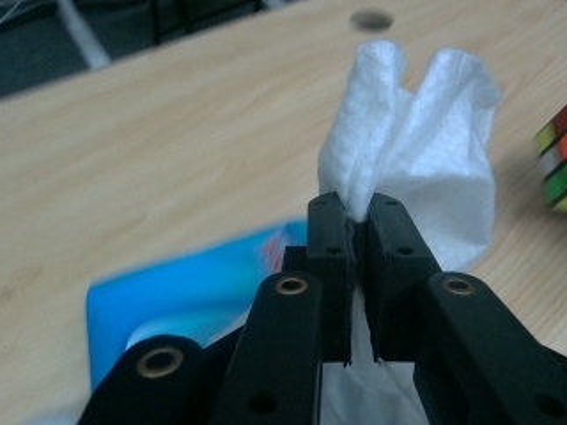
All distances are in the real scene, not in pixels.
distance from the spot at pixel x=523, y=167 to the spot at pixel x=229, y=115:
25 centimeters
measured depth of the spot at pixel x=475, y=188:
13 centimeters
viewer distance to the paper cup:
paper cup not found
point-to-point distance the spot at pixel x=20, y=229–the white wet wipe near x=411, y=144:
28 centimeters
